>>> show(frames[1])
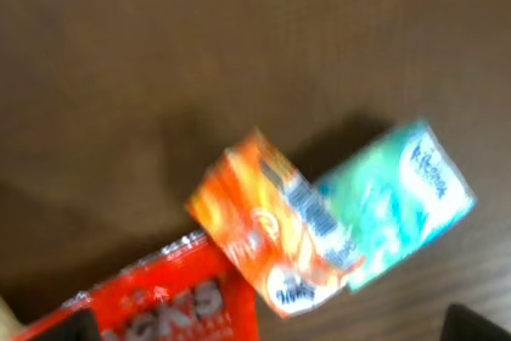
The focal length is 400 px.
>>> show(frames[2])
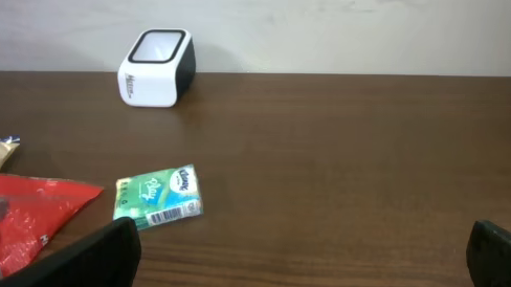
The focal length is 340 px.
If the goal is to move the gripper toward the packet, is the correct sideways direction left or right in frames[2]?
left

